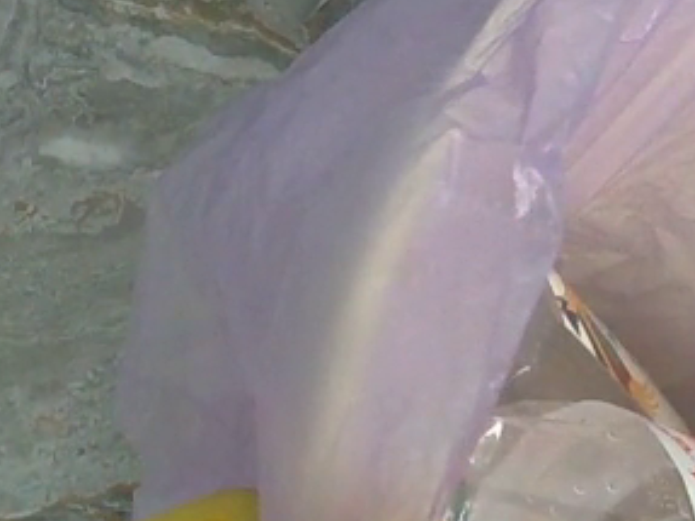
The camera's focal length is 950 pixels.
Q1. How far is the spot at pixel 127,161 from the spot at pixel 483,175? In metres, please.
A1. Between the spot at pixel 127,161 and the spot at pixel 483,175, the distance is 0.328 metres.

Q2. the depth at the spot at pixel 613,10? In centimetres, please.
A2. The distance from the camera to the spot at pixel 613,10 is 9.6 centimetres.

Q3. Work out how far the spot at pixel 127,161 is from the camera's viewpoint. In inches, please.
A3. The z-distance from the camera to the spot at pixel 127,161 is 15.3 inches.

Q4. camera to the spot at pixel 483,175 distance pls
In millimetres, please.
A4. The camera sees the spot at pixel 483,175 at a depth of 78 millimetres.

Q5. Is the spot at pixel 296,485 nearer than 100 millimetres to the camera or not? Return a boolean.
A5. true

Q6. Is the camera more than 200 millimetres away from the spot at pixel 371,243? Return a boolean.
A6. false

